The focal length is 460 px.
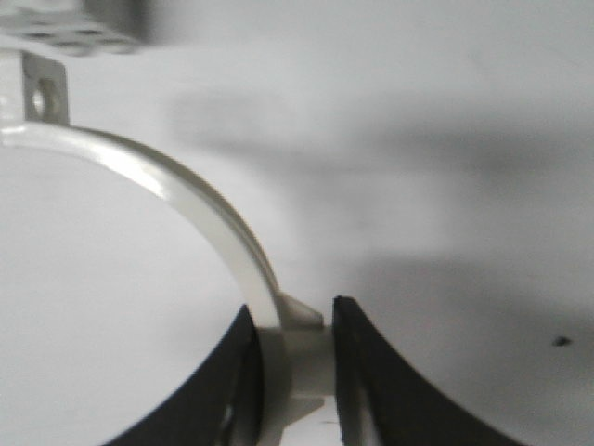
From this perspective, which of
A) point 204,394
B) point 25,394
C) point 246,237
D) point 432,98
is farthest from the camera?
point 25,394

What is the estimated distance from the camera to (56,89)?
102mm

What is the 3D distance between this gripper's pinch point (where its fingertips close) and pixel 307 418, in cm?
8.6

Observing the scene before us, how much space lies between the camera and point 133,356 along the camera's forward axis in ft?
0.621

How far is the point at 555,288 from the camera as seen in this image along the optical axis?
17.4cm

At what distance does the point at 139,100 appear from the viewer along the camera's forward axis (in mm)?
180

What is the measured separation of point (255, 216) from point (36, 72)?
0.319 ft

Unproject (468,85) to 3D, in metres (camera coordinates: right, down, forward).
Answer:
(0.064, -0.047, 0.170)

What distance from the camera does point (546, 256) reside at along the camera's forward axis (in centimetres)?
17.3

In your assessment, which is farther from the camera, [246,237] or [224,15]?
[224,15]

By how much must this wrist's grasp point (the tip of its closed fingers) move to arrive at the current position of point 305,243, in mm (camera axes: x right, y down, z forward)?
(2, -19, 64)

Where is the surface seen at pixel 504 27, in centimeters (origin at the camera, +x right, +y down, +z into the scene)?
(7.7, -6.7, 16.8)

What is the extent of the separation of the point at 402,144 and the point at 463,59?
3.7 cm

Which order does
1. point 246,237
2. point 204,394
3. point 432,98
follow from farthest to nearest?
1. point 432,98
2. point 246,237
3. point 204,394

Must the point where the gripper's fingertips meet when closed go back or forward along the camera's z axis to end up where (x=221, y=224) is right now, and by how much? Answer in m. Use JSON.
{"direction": "back", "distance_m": 0.021}

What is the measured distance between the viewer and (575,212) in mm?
171

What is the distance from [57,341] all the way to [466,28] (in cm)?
20.3

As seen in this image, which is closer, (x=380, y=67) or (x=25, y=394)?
(x=380, y=67)

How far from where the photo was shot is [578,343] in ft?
0.574

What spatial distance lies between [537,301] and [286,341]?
0.120 meters

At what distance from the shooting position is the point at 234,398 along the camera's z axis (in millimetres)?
74

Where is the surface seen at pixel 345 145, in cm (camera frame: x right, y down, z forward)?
(2.0, -2.6, 17.6)

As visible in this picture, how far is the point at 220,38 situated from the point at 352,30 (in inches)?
1.97

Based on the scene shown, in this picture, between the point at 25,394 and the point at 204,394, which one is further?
the point at 25,394

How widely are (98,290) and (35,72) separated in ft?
0.368

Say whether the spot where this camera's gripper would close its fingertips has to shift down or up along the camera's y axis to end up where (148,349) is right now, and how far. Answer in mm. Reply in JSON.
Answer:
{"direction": "down", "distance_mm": 24}

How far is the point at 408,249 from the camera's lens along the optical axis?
17.7 centimetres
